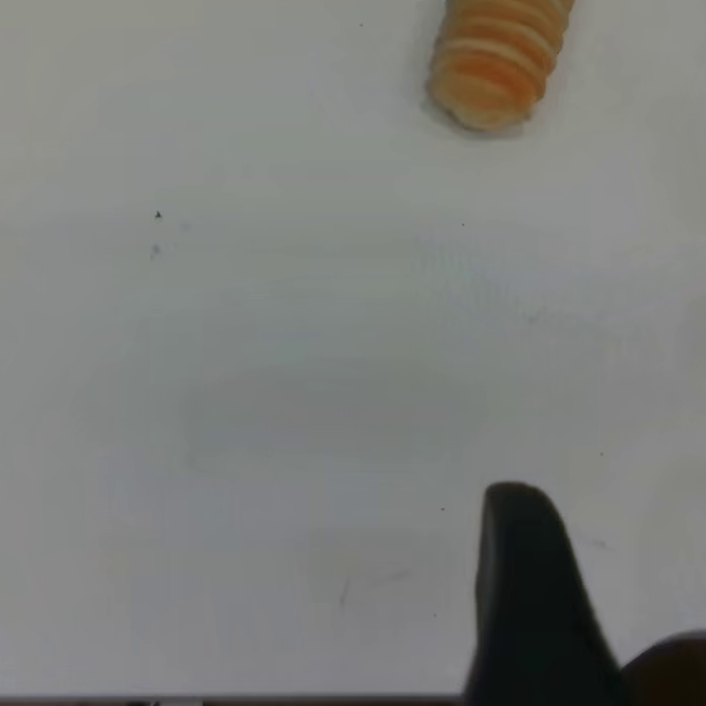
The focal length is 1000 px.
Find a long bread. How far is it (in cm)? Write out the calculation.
Pixel: (507, 26)
Edge pixels: (446, 6), (563, 39)
Apparent size = √((563 − 446)² + (39 − 6)²) = 122 px
Real size ≈ 6.3 cm
Depth = focal length × real size / apparent size = 1000 × 6.3 / 122 = 51.6 cm
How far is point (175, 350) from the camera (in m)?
0.477
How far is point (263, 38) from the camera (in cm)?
56.5
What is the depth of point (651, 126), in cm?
53.3
